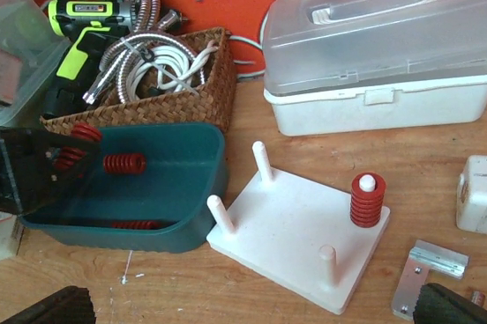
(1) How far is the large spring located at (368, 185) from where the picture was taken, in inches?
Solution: about 12.0 inches
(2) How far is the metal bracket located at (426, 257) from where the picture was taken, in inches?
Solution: about 12.2 inches
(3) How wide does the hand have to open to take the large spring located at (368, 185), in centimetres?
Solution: about 2.7 centimetres
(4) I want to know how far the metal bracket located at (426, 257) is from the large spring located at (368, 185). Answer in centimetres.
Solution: about 8.6 centimetres
